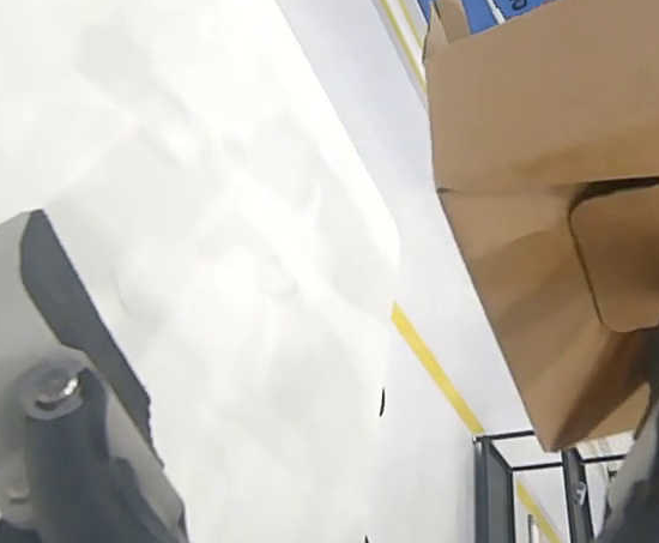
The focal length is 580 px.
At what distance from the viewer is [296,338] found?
447 millimetres

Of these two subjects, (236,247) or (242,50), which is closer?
(236,247)

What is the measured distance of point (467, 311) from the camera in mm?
2900

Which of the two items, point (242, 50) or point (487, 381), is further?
point (487, 381)

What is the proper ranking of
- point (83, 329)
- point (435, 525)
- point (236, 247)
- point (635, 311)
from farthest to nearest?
point (435, 525) → point (236, 247) → point (635, 311) → point (83, 329)

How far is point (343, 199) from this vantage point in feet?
1.889

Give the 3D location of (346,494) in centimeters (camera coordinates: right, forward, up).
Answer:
(1.4, 46.3, -17.4)

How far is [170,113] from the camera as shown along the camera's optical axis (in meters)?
0.366

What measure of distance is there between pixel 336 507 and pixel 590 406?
35.4 cm

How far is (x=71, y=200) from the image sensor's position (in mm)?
289

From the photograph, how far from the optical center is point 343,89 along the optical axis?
224.1 centimetres

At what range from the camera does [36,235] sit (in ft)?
0.315

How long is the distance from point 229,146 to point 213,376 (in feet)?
0.534

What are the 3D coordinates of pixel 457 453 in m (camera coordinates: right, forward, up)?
(0.517, 2.333, -0.737)

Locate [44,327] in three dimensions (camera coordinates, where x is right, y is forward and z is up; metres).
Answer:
(-0.040, 0.085, -0.008)

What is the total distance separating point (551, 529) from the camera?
3.087 metres

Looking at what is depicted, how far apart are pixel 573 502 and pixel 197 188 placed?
7.678 ft

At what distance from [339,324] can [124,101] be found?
26.2 centimetres

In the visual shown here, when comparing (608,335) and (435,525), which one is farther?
(435,525)

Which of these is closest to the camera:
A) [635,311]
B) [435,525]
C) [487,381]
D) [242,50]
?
[635,311]

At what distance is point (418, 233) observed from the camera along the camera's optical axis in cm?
258.8

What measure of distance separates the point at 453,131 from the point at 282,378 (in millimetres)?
330

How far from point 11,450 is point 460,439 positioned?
2.474 meters
